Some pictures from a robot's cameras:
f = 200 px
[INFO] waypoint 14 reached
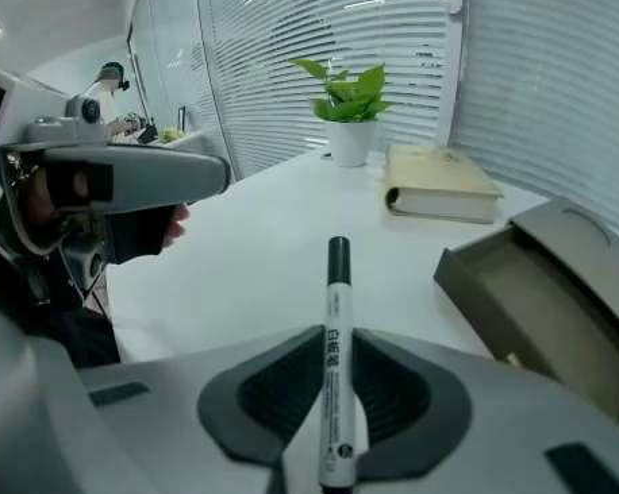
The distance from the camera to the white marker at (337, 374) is 11 cm.
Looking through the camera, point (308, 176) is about 40 cm away.
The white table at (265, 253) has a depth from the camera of 25 cm.
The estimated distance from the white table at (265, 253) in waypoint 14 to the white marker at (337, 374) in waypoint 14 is 17 cm.
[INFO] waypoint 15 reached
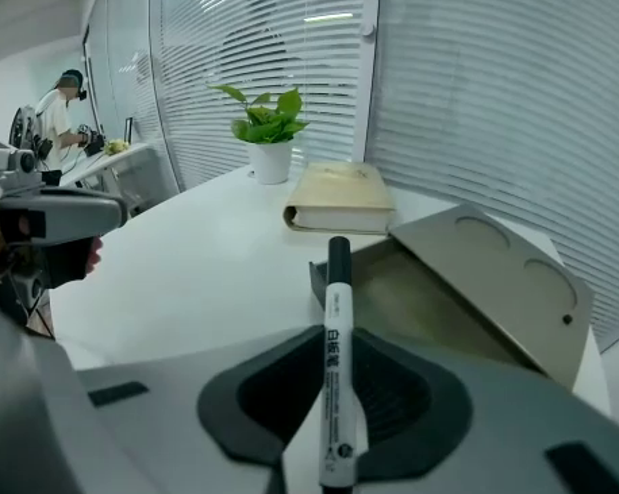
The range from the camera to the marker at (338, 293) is 12 cm.
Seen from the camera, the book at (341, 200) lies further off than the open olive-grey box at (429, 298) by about 9 cm.
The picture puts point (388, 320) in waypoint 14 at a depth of 16 cm.
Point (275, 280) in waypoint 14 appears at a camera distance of 21 cm.
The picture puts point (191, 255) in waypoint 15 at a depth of 28 cm.
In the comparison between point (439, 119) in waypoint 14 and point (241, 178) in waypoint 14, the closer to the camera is point (439, 119) in waypoint 14.
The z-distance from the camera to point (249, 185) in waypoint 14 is 40 cm.
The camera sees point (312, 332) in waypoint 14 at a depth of 11 cm.
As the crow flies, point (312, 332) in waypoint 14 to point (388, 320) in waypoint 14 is 8 cm.
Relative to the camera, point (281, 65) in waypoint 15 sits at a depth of 41 cm.
